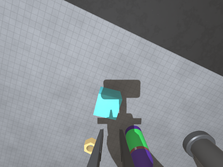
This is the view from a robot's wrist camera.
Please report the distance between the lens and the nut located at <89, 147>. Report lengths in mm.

342

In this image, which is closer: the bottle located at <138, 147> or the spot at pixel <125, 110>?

bottle located at <138, 147>

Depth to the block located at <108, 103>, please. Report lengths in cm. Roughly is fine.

25

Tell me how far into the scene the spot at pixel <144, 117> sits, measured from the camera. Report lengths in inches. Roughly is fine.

13

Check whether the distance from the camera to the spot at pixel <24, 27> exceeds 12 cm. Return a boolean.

True

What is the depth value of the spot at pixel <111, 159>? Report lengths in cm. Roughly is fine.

37

